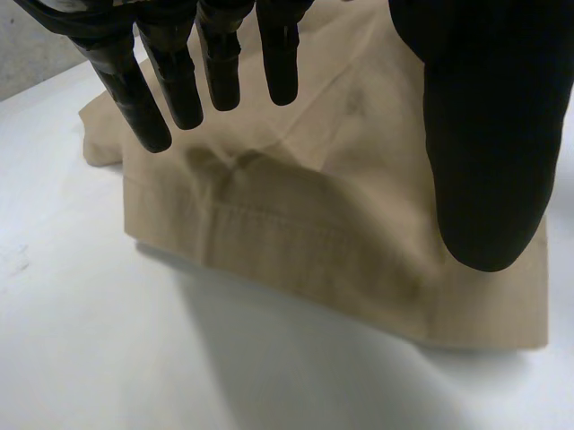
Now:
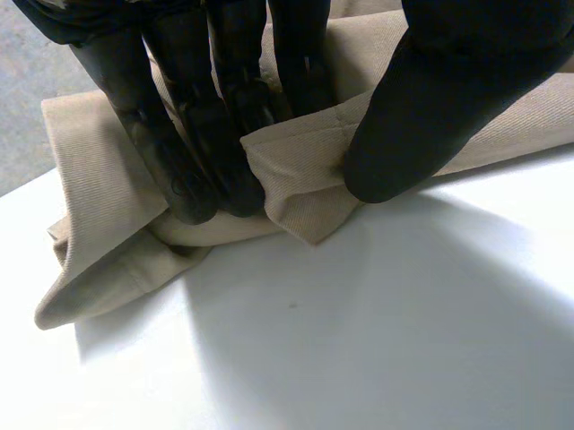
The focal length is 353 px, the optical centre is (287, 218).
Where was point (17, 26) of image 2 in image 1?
out of view
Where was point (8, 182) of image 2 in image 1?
out of view
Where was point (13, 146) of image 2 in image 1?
out of view
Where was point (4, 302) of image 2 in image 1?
out of view
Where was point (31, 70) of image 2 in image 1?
out of view
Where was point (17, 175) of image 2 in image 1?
out of view
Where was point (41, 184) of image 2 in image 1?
out of view
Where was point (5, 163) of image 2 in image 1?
out of view
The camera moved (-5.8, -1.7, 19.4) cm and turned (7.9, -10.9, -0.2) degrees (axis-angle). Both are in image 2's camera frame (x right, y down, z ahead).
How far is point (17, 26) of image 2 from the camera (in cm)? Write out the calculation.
In image 1: out of view, so can't triangulate
Depth by eye ~ 48.5 cm
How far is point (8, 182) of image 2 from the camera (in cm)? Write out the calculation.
In image 1: out of view, so can't triangulate
Depth by eye ~ 55.3 cm
